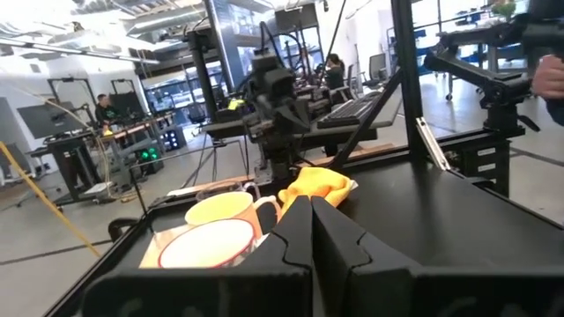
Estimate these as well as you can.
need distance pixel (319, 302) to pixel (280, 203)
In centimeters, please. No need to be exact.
~32 cm

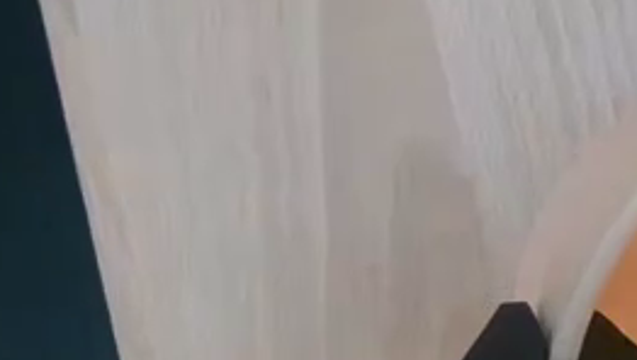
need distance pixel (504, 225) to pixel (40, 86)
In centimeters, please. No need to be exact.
~16 cm

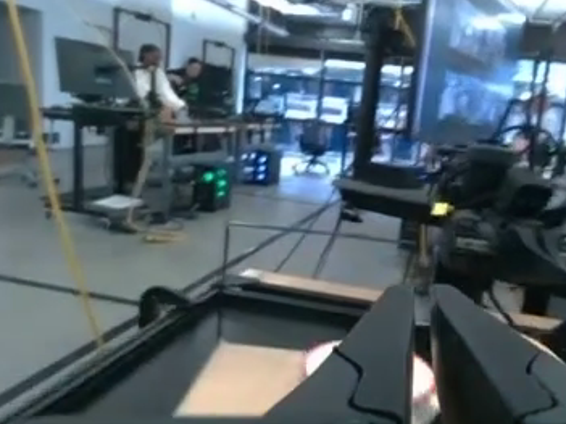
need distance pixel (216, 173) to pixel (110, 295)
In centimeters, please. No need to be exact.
~226 cm

